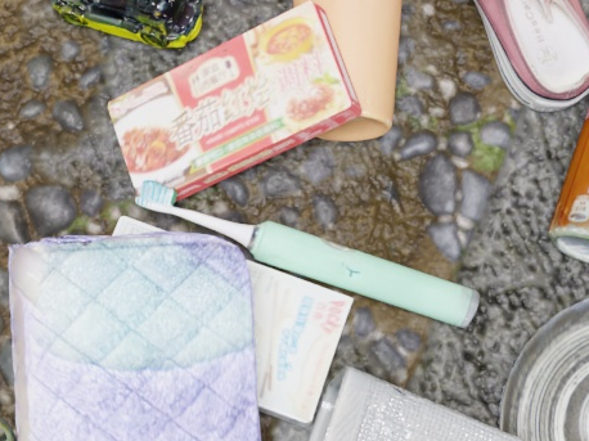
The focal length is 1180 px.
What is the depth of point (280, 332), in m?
0.719
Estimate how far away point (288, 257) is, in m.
0.725
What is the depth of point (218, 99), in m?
0.729
